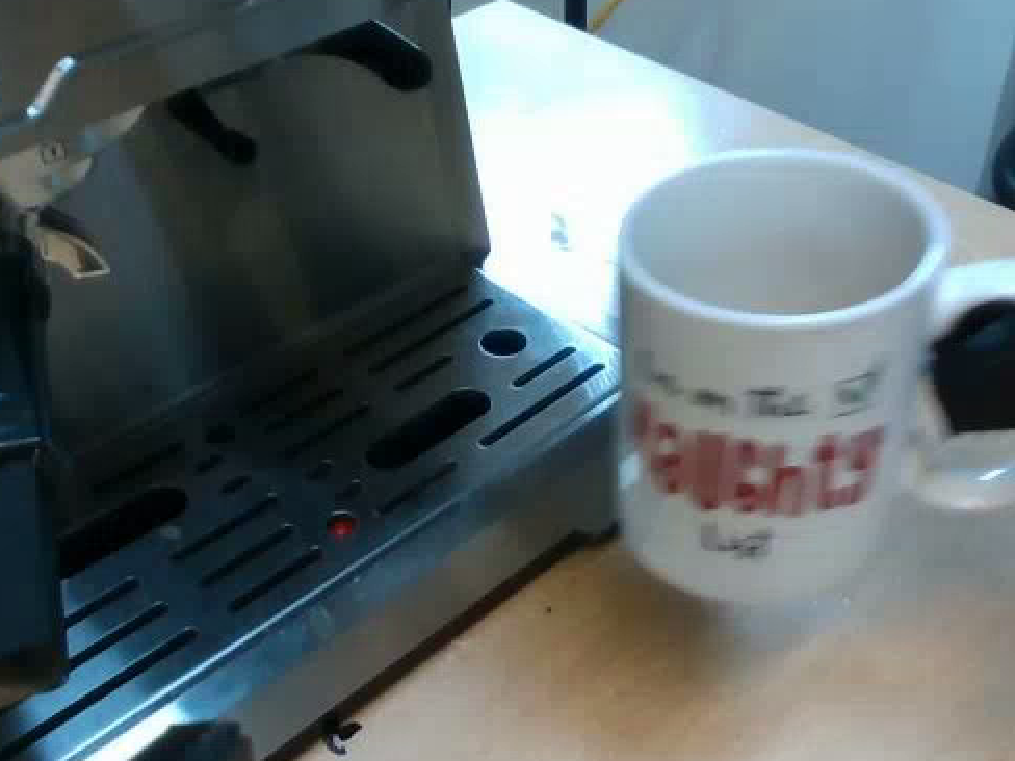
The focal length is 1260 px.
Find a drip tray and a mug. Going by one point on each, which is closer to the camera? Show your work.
Drip tray: at (319, 510), depth: about 43.0 cm
Mug: at (789, 287), depth: about 35.9 cm
Compare the depths: 35.9 < 43.0
Closer to the camera: mug
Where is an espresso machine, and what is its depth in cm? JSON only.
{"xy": [244, 433], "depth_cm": 45.7}
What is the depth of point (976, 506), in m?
0.354
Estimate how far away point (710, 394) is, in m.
0.301
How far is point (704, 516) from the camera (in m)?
0.331
